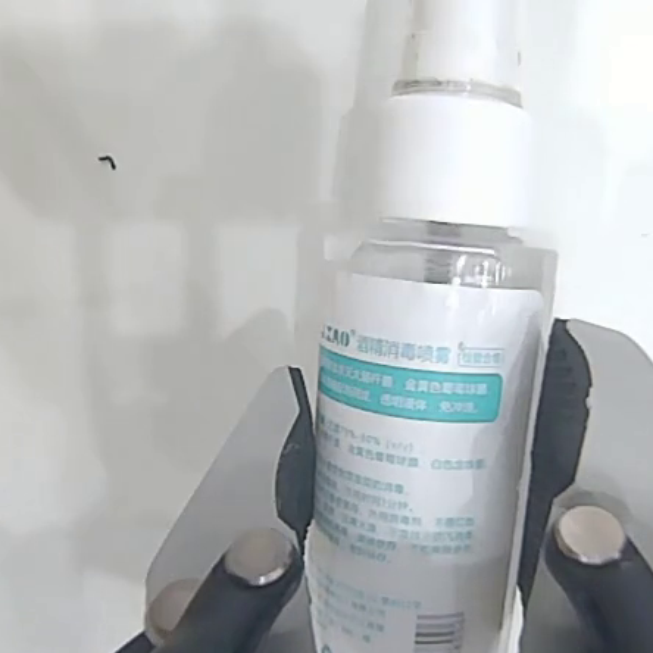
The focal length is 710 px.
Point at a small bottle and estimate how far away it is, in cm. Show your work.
Location: (436, 322)
Endpoints: (321, 334), (538, 360)
Size in pixels = sqrt((538 - 321)^2 + (360 - 334)^2) = 219 px
True size ≈ 3.4 cm
Depth = focal length * true size / size in pixels = 710 * 3.4 / 219 = 11.0 cm
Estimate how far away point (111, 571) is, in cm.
20.1
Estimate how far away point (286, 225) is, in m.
0.160
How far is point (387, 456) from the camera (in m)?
0.107
